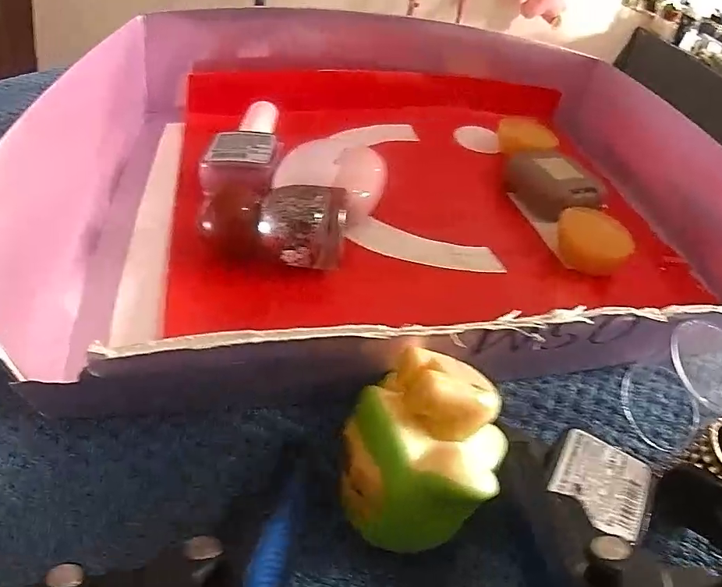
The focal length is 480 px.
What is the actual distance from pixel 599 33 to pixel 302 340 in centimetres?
166.0

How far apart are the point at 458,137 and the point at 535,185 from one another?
0.250 ft

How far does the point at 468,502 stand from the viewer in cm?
9.0

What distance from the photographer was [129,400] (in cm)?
11.6

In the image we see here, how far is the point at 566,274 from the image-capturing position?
20.5 centimetres

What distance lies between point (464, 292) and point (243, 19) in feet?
0.67

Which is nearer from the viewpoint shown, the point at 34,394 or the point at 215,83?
the point at 34,394

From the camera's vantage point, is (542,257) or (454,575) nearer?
(454,575)

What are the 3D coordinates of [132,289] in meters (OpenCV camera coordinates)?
(-0.085, -0.003, 0.165)

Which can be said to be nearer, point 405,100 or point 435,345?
point 435,345

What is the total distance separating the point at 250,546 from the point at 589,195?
0.756 ft

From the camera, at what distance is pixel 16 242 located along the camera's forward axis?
0.12 metres

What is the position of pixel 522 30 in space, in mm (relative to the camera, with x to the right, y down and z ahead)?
(467, -815, 1253)

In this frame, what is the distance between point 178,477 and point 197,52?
0.24 metres

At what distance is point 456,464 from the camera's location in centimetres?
9.0

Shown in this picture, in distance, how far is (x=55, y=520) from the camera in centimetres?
10.2

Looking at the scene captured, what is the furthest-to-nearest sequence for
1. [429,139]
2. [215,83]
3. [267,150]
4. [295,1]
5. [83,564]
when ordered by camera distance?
[295,1], [429,139], [215,83], [267,150], [83,564]

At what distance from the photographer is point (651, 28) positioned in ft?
4.07

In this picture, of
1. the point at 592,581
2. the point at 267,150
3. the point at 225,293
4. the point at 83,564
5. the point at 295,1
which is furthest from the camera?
the point at 295,1

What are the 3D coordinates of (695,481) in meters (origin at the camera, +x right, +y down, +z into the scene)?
(0.097, 0.053, 0.108)

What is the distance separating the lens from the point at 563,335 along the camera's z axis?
127 millimetres

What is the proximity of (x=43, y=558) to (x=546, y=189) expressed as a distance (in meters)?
0.26

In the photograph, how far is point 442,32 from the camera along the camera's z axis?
27.2cm
